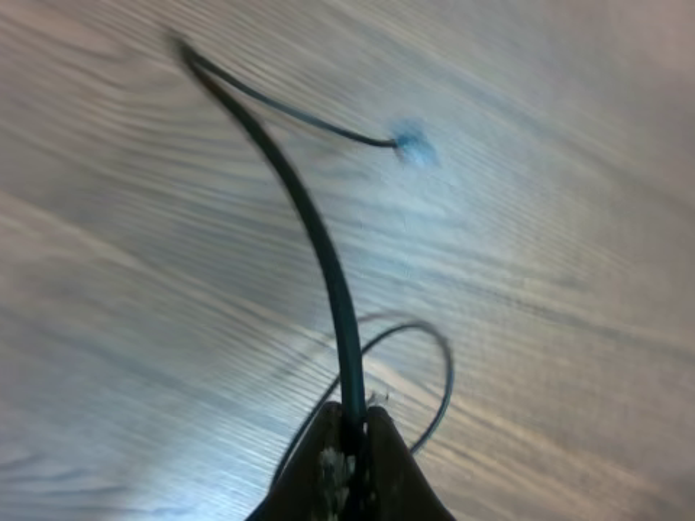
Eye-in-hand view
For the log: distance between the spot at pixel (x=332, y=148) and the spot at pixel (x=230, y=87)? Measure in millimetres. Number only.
79
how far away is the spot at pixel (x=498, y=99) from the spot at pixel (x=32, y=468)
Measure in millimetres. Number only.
429
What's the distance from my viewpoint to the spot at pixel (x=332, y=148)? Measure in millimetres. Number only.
331
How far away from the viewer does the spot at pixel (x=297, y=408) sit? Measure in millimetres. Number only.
350
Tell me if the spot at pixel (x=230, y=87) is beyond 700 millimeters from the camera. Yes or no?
No
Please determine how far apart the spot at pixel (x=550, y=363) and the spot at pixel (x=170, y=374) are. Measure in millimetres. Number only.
288
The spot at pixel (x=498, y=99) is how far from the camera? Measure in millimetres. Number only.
338
